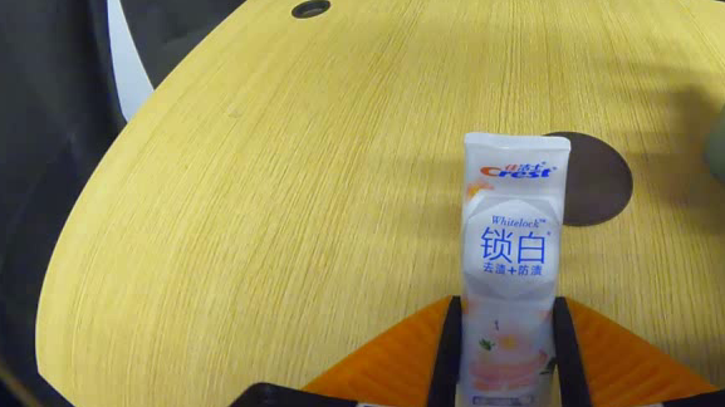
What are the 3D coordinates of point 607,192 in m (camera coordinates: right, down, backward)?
(0.185, -0.004, -0.266)

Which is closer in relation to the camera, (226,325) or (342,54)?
(226,325)

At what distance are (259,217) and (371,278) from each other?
11.3 cm

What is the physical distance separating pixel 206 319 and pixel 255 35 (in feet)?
1.351

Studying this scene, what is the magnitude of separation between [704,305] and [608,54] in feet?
1.069

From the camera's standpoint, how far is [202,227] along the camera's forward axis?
1.109 feet

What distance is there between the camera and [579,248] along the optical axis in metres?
0.250

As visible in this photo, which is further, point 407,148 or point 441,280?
point 407,148

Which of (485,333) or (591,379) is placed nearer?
(591,379)

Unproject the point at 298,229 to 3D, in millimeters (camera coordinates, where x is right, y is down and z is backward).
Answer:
(-52, 24, -317)

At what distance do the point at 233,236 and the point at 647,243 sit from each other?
32.2 centimetres

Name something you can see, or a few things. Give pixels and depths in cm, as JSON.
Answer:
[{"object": "wooden desktop", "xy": [269, 172], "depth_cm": 35.6}, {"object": "dark round coaster", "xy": [598, 181], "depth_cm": 27.4}, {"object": "white toothpaste tube", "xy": [517, 238], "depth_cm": 12.5}]

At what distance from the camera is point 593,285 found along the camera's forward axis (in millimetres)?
233

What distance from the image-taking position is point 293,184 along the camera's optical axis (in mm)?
344

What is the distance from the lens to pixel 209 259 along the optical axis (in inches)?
12.55

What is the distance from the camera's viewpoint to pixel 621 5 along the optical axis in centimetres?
40.3

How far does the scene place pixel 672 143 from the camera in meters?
0.271

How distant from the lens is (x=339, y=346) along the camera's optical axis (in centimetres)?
25.9
